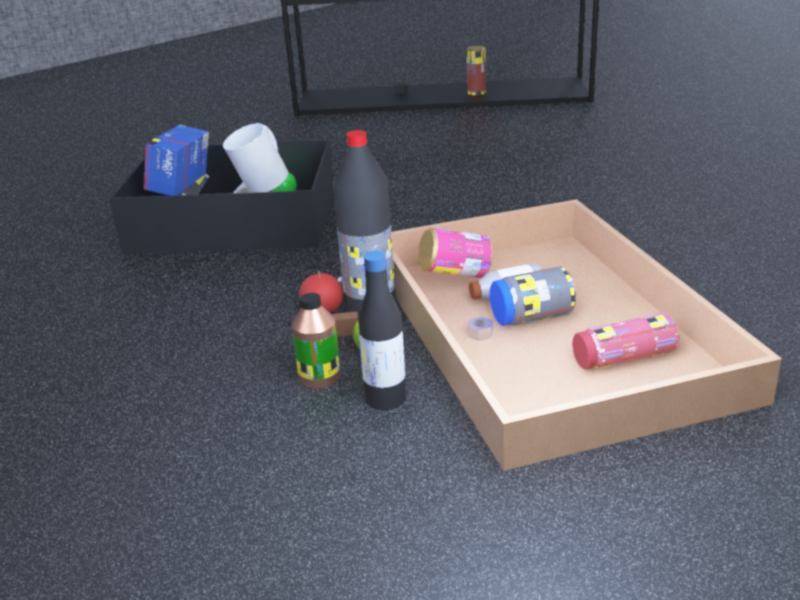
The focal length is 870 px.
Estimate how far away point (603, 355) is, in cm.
125.5
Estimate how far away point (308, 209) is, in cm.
168.1
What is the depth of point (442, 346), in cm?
128.0
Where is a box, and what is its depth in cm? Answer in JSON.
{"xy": [175, 160], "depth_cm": 171.1}
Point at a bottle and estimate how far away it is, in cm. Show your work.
Location: (381, 338)
Opposite edges: (359, 331), (401, 329)
Span in pixels = sqrt((401 - 359)^2 + (331 - 329)^2) = 42 px
Physical span: about 5.7 cm
Depth = focal length * physical span / span in pixels = 870 * 5.7 / 42 = 118.1 cm
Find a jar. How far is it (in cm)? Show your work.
Location: (532, 296)
Opposite edges: (491, 304), (574, 288)
Span in pixels = sqrt((574 - 491)^2 + (304 - 288)^2) = 85 px
Physical span: about 13.3 cm
Depth = focal length * physical span / span in pixels = 870 * 13.3 / 85 = 136.1 cm
